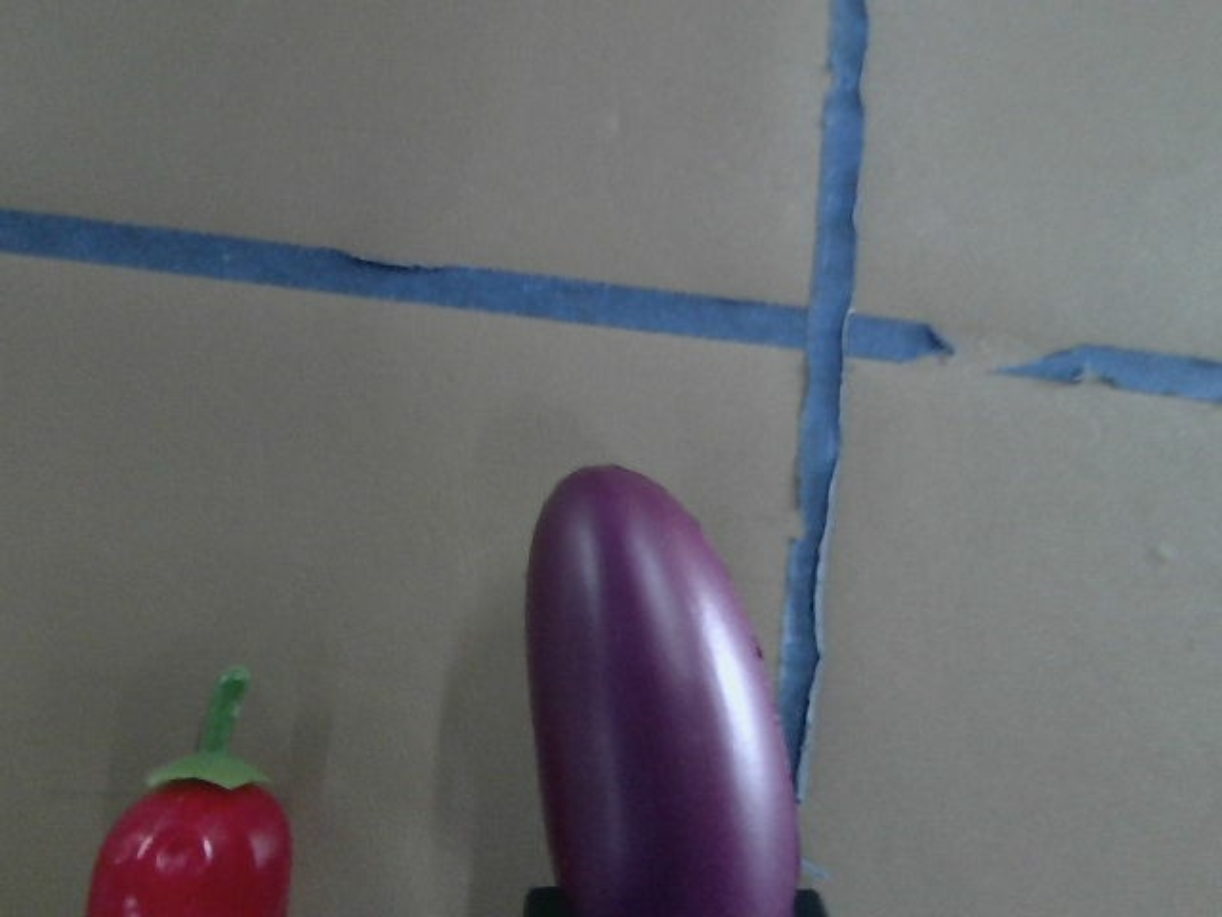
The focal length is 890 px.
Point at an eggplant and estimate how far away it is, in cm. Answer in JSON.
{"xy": [663, 768], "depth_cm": 12.9}
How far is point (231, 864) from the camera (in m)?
0.15
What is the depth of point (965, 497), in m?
0.20
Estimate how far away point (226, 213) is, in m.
0.20
